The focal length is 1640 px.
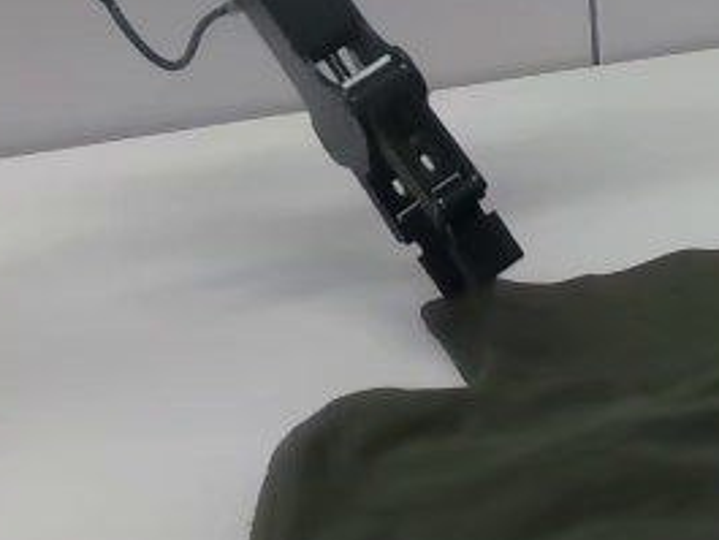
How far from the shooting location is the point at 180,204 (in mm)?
730

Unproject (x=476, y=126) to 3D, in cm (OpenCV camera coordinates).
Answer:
(5.5, -6.9, 78.3)

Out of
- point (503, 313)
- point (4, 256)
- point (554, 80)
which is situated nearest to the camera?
point (503, 313)

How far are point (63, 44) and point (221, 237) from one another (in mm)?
172

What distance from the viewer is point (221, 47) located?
32.37 inches

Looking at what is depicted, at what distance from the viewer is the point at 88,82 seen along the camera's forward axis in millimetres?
817

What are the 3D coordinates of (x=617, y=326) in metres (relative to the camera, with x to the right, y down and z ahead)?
(0.087, 0.020, 0.552)

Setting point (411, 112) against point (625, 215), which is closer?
point (411, 112)

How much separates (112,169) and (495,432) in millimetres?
346

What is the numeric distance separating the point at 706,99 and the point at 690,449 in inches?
13.85

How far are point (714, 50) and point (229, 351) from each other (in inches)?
15.02

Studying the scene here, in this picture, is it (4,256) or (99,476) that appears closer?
(99,476)

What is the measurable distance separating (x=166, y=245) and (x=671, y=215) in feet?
0.68

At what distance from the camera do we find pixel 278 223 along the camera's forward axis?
69.6 cm

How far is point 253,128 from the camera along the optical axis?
81.6cm

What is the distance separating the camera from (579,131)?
2.489ft

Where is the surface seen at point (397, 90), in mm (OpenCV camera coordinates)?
(12, -60, 546)

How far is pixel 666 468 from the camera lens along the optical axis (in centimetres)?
45.8

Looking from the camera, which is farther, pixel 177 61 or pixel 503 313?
pixel 177 61

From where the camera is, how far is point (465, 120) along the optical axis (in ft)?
2.60

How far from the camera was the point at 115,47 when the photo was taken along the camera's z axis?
0.81 meters

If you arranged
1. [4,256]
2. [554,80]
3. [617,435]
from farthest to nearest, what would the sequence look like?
[554,80]
[4,256]
[617,435]

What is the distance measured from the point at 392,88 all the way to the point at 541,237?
0.13m
